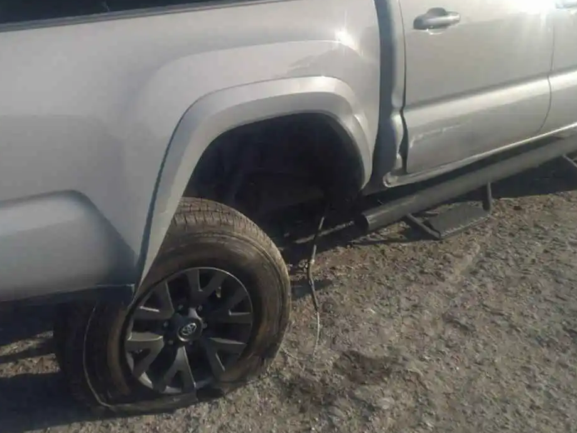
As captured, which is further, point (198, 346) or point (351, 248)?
point (351, 248)

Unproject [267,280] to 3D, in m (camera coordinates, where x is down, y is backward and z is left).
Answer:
(0.24, -3.66, 0.08)

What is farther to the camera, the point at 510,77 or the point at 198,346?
the point at 510,77

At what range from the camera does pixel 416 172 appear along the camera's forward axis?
427cm

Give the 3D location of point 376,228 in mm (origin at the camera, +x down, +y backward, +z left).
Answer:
(47, -4262, -376)

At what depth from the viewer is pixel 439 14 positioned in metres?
4.09

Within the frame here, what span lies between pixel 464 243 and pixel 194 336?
82.4 inches

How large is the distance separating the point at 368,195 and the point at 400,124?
36 cm

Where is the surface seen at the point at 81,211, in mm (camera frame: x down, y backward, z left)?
(-14, -3038, 650)

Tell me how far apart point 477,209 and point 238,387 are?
5.21 feet

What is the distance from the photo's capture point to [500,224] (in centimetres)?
550

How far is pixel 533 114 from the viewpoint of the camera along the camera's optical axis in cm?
476

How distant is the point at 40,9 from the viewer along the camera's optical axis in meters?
4.80

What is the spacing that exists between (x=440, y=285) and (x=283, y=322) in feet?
3.98

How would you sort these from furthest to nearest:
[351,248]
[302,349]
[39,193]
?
1. [351,248]
2. [302,349]
3. [39,193]

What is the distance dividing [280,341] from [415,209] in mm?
955

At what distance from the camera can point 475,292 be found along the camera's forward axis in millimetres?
4672

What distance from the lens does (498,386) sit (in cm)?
387

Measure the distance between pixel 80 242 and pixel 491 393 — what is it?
5.62ft

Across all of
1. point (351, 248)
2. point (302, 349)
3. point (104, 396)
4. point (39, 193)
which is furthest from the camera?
point (351, 248)

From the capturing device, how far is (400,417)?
3664 millimetres

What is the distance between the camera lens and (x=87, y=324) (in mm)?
3375

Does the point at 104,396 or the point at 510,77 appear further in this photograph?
the point at 510,77
